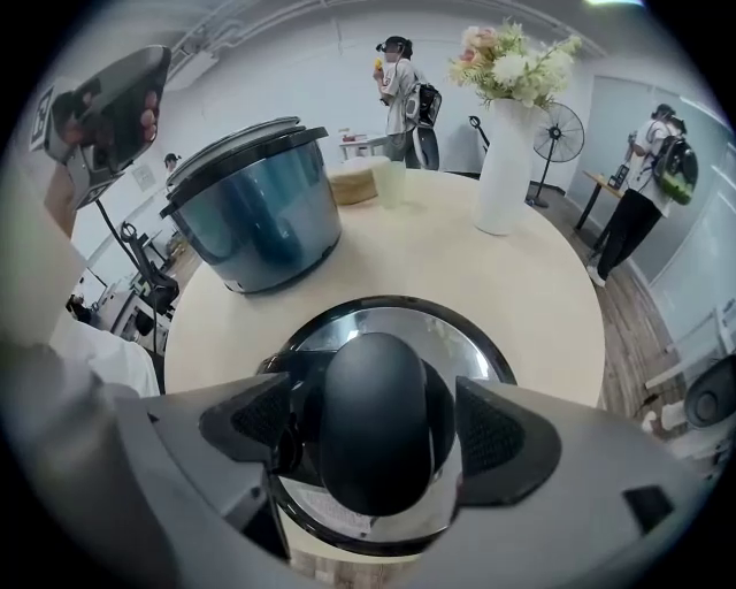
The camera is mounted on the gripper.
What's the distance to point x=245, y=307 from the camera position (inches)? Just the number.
9.0
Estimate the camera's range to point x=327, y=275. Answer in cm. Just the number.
24.7
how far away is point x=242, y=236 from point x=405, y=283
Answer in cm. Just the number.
20.5
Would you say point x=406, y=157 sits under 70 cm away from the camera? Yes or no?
No
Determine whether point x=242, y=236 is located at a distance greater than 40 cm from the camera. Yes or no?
No
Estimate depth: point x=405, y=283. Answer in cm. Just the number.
21.8
